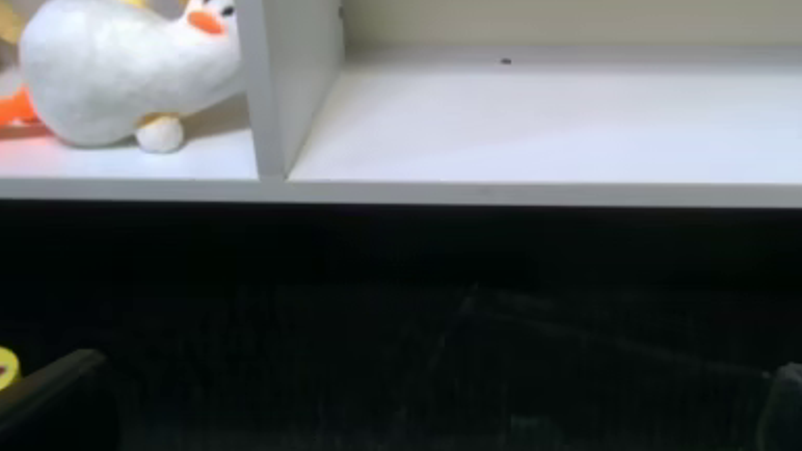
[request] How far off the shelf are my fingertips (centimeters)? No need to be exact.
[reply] Roughly 9 centimeters.
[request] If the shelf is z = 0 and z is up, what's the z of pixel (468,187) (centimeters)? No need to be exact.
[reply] Roughly 0 centimeters.
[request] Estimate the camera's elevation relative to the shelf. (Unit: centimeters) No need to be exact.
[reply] Roughly 17 centimeters.
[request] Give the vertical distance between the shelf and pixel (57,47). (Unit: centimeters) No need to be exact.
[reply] Roughly 5 centimeters.
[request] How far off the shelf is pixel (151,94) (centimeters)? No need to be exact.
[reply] Roughly 3 centimeters.
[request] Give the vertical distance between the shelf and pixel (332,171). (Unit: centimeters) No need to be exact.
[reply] Roughly 0 centimeters.
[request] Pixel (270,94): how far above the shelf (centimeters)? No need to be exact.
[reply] Roughly 4 centimeters.
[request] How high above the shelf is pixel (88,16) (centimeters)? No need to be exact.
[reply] Roughly 6 centimeters.
